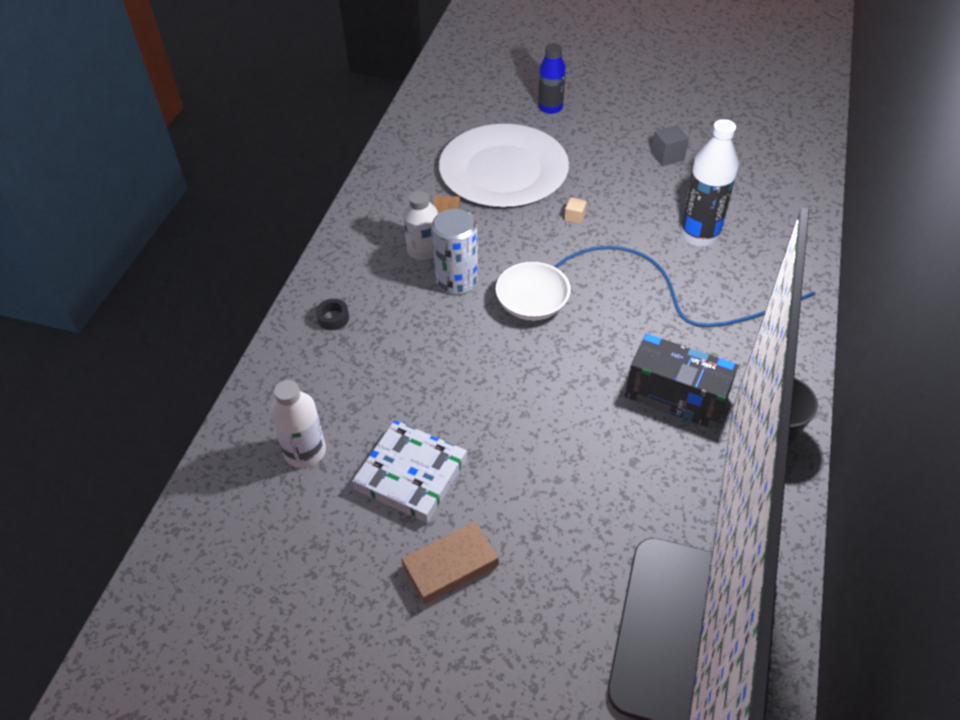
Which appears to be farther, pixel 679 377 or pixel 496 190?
pixel 496 190

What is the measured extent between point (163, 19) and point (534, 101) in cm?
256.8

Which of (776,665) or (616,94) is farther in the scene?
(616,94)

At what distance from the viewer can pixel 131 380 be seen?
8.127 feet

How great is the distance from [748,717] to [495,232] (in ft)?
3.312

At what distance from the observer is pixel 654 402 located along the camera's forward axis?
4.047ft

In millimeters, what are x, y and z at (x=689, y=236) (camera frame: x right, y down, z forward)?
(336, -198, 1441)

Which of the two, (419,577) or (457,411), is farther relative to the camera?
(457,411)

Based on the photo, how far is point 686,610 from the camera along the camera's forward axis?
104.7 centimetres

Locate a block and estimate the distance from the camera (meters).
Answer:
(669, 145), 1.540 meters

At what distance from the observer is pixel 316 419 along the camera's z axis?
114.9cm

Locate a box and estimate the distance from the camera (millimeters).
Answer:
[449,562], 1078 millimeters

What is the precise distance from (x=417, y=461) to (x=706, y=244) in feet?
2.005

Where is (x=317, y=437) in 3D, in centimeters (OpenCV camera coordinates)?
(-21.1, 10.1, 116.6)

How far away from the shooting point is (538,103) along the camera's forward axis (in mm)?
1680

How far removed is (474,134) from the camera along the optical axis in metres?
1.617

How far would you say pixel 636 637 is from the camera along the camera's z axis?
1028mm

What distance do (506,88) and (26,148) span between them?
4.203ft

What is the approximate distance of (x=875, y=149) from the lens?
52.15 inches
